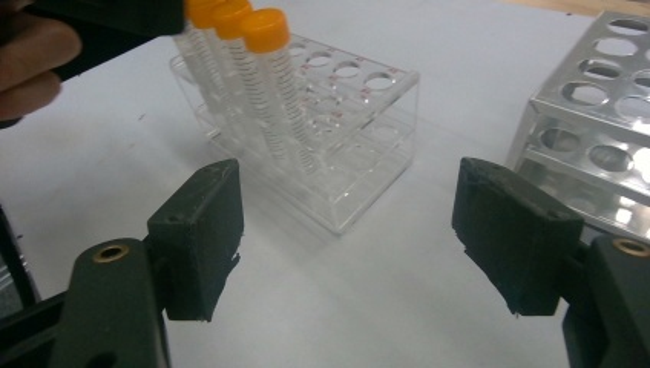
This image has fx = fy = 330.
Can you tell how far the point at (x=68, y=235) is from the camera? 24.1 centimeters.
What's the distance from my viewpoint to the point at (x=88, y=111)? 34.6 centimeters.
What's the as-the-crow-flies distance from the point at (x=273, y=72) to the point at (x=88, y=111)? 29.4 centimeters.
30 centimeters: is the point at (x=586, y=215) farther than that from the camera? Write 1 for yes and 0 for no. 0
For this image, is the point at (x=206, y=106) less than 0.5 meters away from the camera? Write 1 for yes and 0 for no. 1
